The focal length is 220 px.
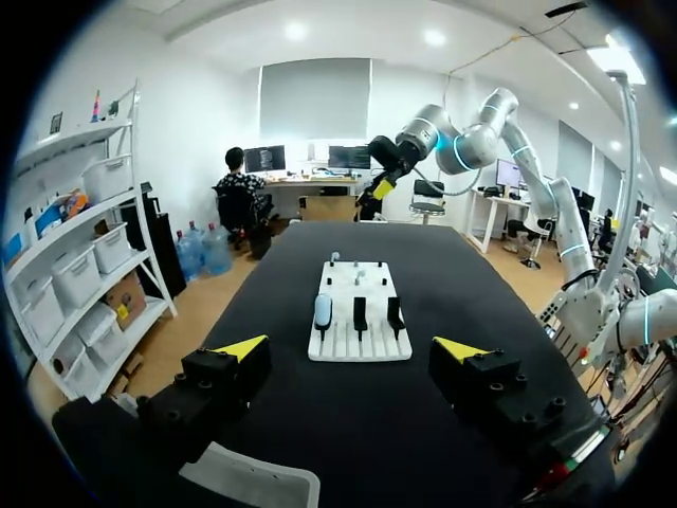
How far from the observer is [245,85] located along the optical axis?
7.494 feet

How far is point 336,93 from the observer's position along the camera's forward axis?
237.9cm

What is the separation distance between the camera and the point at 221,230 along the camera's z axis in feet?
6.115

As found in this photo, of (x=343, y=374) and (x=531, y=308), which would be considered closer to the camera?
(x=343, y=374)

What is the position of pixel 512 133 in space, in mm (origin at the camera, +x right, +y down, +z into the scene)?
(583, -445, 542)

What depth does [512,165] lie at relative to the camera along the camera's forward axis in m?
2.217

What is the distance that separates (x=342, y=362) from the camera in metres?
0.304

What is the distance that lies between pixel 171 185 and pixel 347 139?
2210mm

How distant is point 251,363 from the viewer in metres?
0.083

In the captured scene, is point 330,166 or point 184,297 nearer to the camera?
point 184,297

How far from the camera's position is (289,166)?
280.7 cm

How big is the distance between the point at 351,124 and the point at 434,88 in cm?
131.7

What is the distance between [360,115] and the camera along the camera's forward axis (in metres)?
2.515

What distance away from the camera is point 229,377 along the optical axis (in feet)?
0.208

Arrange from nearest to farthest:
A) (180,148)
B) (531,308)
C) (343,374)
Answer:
(343,374), (531,308), (180,148)

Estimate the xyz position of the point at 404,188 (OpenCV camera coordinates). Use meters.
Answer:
(0.762, -0.956, 2.905)

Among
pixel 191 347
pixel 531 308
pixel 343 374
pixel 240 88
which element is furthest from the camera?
pixel 240 88

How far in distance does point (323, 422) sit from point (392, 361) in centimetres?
14.0

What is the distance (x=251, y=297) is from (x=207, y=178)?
2516 millimetres

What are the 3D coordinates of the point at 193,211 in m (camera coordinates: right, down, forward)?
(-1.738, -0.526, 2.000)

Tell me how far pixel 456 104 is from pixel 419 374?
3.387 meters

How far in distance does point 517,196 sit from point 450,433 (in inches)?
122.58

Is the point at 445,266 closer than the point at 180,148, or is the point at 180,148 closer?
the point at 445,266
